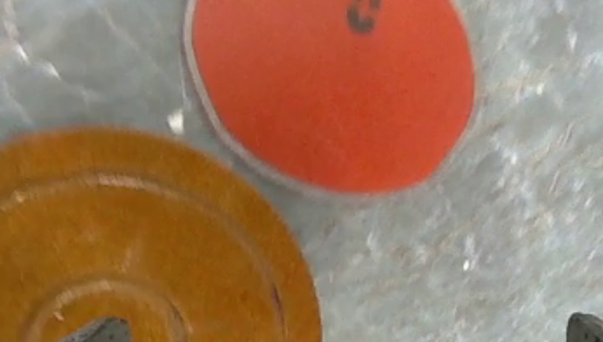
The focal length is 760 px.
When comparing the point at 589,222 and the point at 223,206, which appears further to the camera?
the point at 589,222

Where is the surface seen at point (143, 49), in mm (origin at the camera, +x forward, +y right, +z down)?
(199, -40, -30)

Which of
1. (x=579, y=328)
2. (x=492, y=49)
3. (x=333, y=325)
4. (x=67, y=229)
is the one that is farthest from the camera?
(x=492, y=49)

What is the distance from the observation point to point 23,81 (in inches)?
7.46

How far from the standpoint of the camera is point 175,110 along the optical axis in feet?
0.66

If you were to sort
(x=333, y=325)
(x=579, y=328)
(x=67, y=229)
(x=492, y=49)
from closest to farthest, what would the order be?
(x=579, y=328)
(x=67, y=229)
(x=333, y=325)
(x=492, y=49)

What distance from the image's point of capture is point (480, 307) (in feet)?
0.74

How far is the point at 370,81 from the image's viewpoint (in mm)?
217

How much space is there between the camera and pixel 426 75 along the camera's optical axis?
22.3 cm

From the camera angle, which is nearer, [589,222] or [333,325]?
[333,325]

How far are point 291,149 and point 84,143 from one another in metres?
0.06

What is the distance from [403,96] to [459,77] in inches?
0.77

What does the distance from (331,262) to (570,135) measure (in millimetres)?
91

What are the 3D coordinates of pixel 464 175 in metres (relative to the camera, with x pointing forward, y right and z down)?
(0.226, 0.050, 0.001)

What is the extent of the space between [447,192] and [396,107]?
3.0cm

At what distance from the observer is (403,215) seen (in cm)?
21.9

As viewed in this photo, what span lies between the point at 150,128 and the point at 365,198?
62 mm

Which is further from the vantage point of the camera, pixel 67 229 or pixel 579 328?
pixel 67 229

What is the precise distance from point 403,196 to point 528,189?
4.4 cm

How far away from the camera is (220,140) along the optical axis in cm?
20.4

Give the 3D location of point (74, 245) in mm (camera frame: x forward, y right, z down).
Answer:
(184, -54, 18)

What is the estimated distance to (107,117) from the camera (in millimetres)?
195

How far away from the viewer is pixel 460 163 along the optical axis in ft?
0.74
